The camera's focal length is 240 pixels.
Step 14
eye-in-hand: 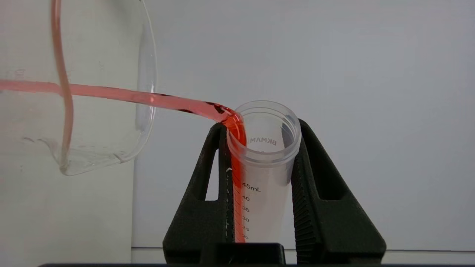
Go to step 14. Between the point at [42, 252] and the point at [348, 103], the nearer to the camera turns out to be the point at [42, 252].
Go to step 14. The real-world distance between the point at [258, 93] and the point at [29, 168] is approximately 28.2 cm.
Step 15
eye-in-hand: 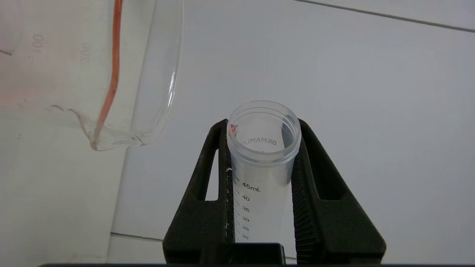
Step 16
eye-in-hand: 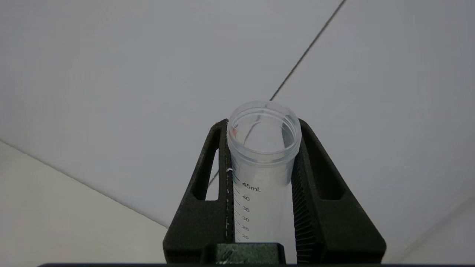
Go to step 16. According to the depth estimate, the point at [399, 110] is 36.7 cm from the camera.
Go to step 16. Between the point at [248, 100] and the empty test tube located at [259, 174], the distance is 24.1 cm.
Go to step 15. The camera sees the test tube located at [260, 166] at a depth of 13.6 cm.
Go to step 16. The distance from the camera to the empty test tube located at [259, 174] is 14.0 cm.
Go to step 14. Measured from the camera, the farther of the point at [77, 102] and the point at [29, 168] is the point at [77, 102].
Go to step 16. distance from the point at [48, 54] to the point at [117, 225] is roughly 28.5 cm
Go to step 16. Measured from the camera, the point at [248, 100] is 36.9 cm away.
